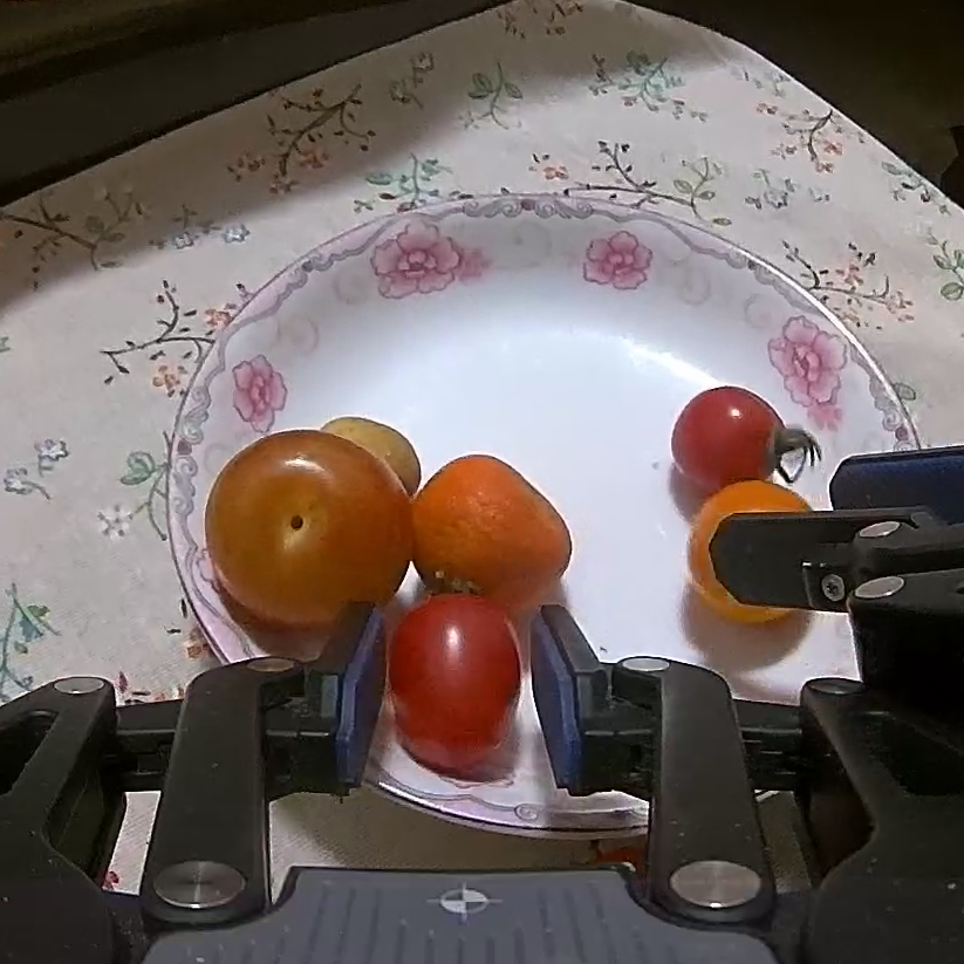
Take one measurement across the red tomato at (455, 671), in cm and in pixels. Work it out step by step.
Physical size: about 3.6 cm
Edge pixels: (455, 593), (455, 777)
Apparent size = 777 - 593 = 184 px
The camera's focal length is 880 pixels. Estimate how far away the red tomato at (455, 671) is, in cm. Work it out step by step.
Depth = focal length * physical size / apparent size = 880 * 3.6 / 184 = 17.2 cm
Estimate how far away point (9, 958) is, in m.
0.047
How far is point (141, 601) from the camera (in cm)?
20.7
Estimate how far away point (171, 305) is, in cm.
27.5
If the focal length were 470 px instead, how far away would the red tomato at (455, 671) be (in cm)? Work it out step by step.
Depth = focal length * physical size / apparent size = 470 * 3.6 / 184 = 9.2 cm
